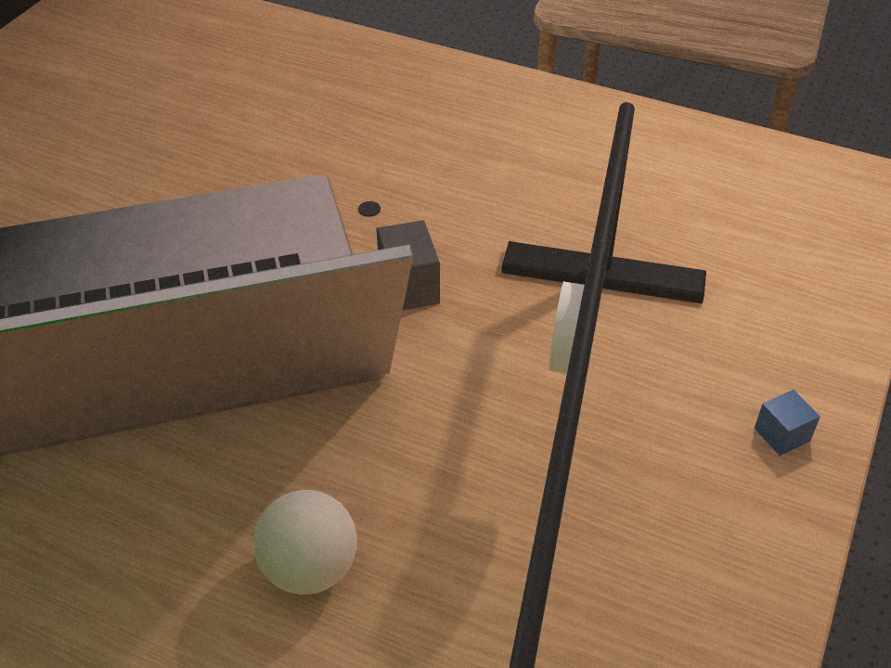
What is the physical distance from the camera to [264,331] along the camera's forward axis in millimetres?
646

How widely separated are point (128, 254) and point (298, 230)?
137mm

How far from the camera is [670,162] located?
97.5 centimetres

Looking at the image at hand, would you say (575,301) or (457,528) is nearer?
(575,301)

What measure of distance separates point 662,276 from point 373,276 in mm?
329

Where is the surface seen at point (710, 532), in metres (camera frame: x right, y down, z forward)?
(0.173, 0.129, 0.708)

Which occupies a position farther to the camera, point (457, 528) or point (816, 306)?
point (816, 306)

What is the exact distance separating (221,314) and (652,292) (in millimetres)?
381

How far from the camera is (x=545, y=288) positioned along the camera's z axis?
34.03 inches

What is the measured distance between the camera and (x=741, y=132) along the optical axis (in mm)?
1006

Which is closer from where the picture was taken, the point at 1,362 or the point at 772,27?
the point at 1,362

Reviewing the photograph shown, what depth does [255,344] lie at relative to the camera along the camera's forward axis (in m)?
0.664

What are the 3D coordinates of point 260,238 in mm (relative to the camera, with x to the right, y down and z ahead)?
(-151, -78, 887)

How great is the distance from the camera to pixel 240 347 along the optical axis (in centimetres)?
66.2

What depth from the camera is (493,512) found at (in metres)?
0.718

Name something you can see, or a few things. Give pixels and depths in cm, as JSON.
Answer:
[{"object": "laptop", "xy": [189, 325], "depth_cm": 60.7}, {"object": "ball", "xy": [304, 542], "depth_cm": 63.5}]

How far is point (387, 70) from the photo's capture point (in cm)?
107.6

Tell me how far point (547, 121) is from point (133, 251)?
15.70 inches
